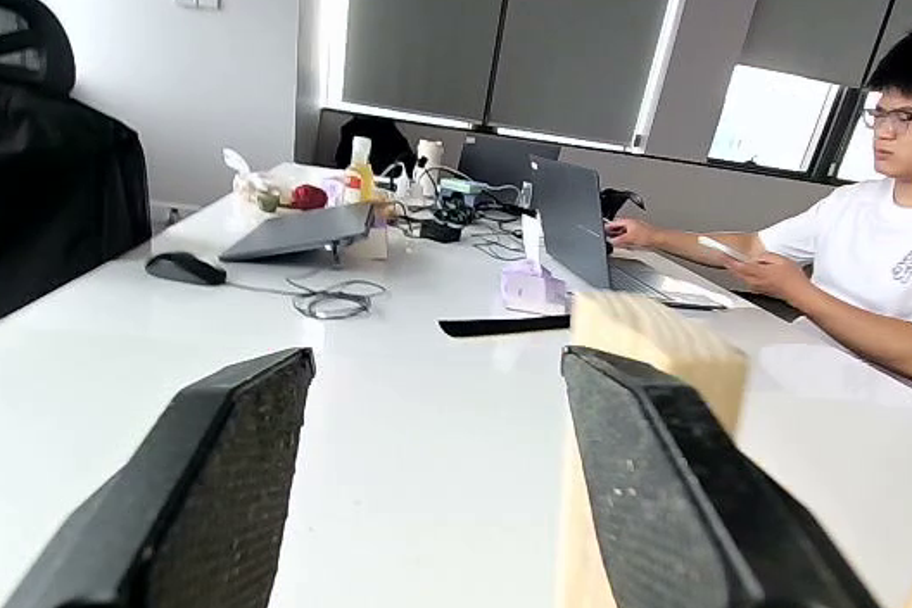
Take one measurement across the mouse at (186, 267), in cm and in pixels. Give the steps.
Physical size ≈ 10.1 cm
Edge pixels: (150, 261), (224, 274)
Size in the image = √((224 − 150)² + (274 − 261)²) = 75 px
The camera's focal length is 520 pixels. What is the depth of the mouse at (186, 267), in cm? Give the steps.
Distance from the camera = focal length × physical size ÷ size in the image = 520 × 10.1 ÷ 75 = 70.0 cm
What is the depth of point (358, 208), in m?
1.056
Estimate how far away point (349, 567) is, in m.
0.323
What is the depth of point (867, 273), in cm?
102.7
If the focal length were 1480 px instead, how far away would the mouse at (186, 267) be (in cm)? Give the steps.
Distance from the camera = focal length × physical size ÷ size in the image = 1480 × 10.1 ÷ 75 = 199.3 cm
